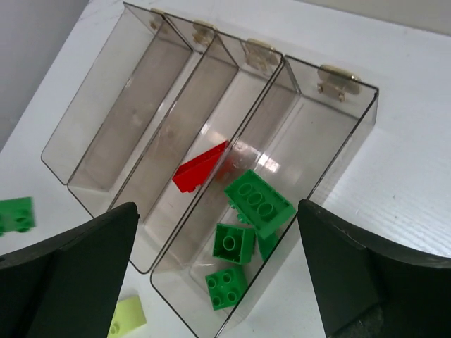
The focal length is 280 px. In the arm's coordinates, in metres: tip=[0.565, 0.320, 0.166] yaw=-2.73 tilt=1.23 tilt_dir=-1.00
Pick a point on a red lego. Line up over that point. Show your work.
Red lego: at (201, 167)
Spot straight below the gripper: (260, 224)
Gap right in the image ≈ -0.064 m
Gap up in the image ≈ 0.062 m
Image right, in the arm's axes = (cos(yaw), sin(yaw)) = (cos(-2.73), sin(-2.73)) = (-0.916, -0.400)
Image up, in the arm's axes = (-sin(yaw), cos(yaw)) = (0.400, -0.916)
Move = gap right × image right + gap up × image up = -0.064 × (-0.916, -0.400) + 0.062 × (0.400, -0.916) = (0.083, -0.031) m
Target = tip + move = (0.565, 0.320) + (0.083, -0.031) = (0.648, 0.289) m
Length of the move = √(0.083² + (-0.031)²) = 0.089 m
Already lined up (within 0.02 m)? 0.089 ≥ 0.02, so no
